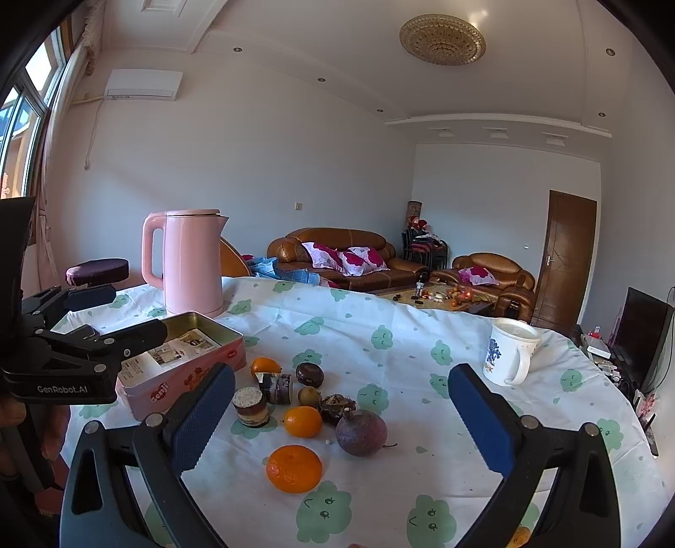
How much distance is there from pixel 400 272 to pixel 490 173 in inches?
97.25

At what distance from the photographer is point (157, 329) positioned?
0.136 metres

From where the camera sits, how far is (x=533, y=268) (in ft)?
10.656

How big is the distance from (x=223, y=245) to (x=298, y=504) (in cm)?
152.5

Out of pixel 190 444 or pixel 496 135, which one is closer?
pixel 190 444

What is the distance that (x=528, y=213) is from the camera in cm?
320.2

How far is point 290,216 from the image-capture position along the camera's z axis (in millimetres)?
3006

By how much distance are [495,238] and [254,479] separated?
446.0cm

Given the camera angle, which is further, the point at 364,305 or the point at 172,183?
the point at 172,183

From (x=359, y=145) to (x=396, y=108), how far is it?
85.8 centimetres

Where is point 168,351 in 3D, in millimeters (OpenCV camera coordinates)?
(-279, 99, 343)

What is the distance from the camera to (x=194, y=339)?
39.5cm

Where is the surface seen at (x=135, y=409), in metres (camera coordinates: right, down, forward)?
(-0.222, 0.129, 0.192)

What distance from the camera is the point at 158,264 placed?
201.1 centimetres

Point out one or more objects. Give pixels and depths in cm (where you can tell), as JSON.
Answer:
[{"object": "pink kettle", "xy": [192, 261], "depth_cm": 45.5}, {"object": "white mug", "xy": [511, 358], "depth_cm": 33.7}, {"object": "purple round fruit", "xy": [361, 432], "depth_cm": 21.2}, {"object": "small kiwi", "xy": [309, 396], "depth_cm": 28.6}, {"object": "cloud-print tablecloth", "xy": [380, 321], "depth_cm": 52.2}, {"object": "tin", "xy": [186, 358]}]

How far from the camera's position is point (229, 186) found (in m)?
2.380

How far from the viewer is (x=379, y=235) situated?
3.860 m

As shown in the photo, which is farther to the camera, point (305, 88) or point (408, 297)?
point (305, 88)
